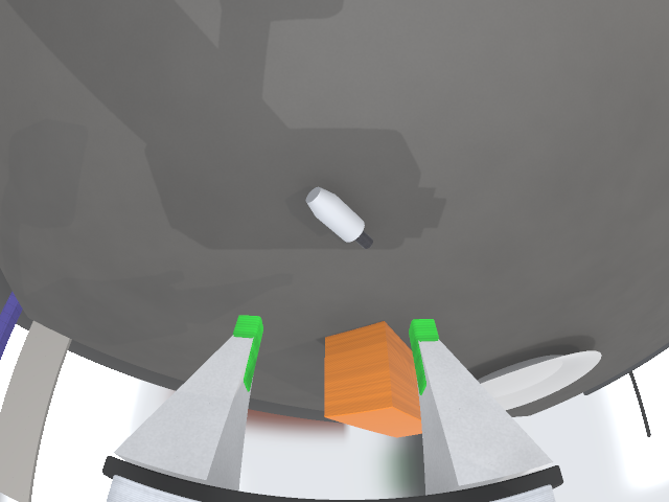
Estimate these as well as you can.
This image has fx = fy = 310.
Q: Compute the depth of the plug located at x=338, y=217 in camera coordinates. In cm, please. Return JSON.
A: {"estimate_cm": 11.5}
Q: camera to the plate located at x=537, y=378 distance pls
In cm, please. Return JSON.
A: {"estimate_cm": 32.3}
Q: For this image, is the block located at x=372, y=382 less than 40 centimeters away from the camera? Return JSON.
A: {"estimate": true}
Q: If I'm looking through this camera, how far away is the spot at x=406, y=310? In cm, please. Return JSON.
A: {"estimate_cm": 18.5}
